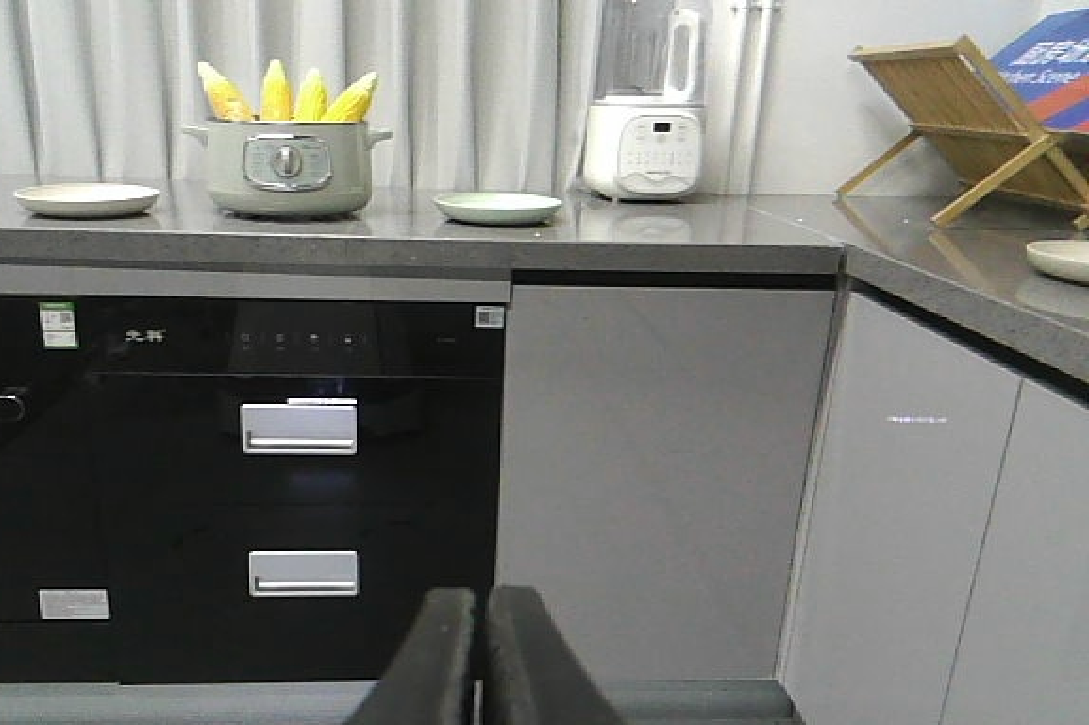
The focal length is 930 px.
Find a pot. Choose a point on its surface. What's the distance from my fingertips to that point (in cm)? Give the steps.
Where the fingertips would meet: pixel (485, 659), depth ≈ 12.0 cm
Pot: pixel (268, 168), depth ≈ 129.0 cm
Ahead = object depth − fingertip depth = 129.0 − 12.0 = 117.0 cm
Right of the fingertips ≈ -29.6 cm
Down from the fingertips ≈ -38.5 cm
Total distance = √(ahead² + right² + down²) = √(117.0² + (-29.6)² + (-38.5)²) = 126.7 cm
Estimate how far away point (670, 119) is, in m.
1.616
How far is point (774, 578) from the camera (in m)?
1.473
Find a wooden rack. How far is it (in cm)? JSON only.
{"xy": [957, 102], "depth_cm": 151.1}
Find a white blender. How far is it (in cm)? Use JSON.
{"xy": [646, 112], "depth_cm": 161.3}
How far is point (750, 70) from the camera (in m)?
1.778
